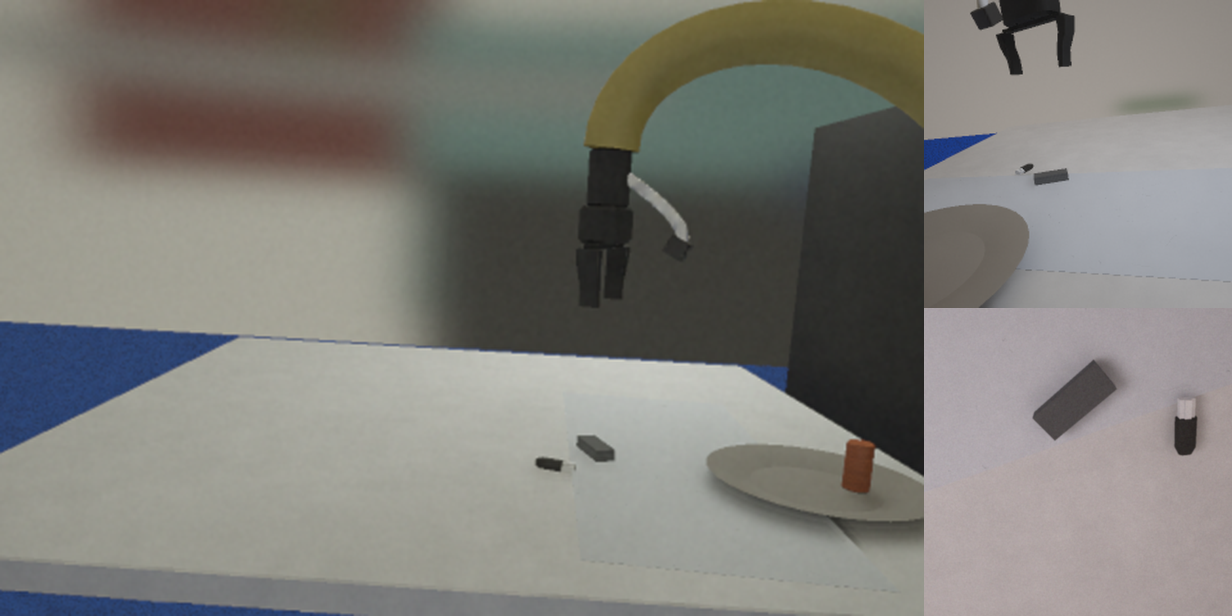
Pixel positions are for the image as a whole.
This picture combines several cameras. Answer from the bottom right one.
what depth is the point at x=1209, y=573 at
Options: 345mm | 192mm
345mm
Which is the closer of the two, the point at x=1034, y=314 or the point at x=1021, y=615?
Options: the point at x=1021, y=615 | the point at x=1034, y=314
the point at x=1034, y=314
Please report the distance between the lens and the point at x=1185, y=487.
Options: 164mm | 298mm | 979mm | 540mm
298mm
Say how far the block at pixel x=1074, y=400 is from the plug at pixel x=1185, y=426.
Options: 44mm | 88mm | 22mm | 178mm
88mm
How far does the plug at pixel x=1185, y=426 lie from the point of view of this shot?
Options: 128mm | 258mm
258mm
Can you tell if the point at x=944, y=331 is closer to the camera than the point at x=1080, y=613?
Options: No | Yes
Yes
